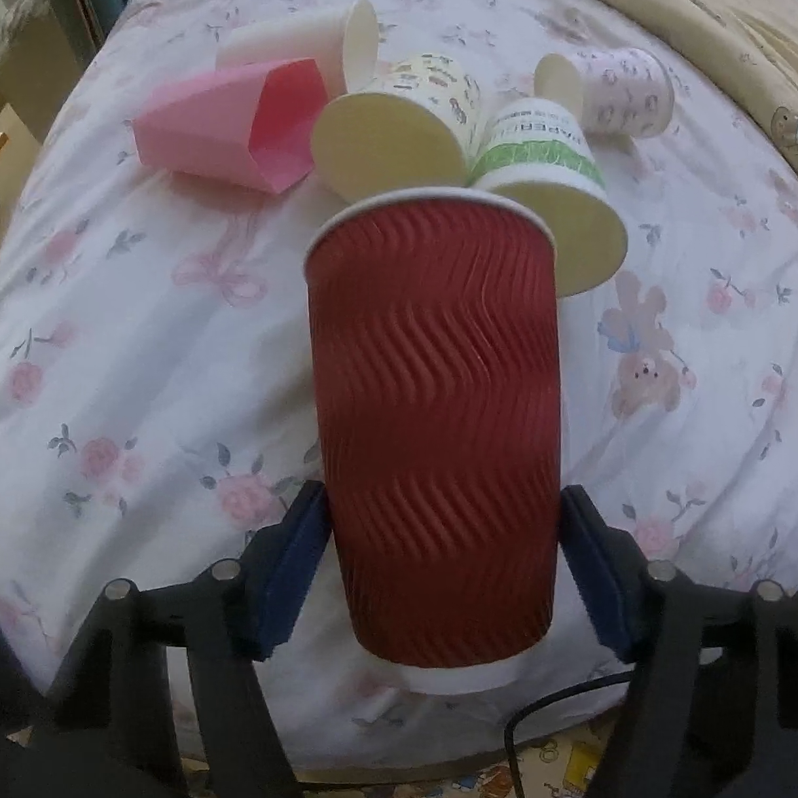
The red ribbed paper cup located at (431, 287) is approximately 6.5cm in width.
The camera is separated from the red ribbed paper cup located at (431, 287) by 9.3cm.
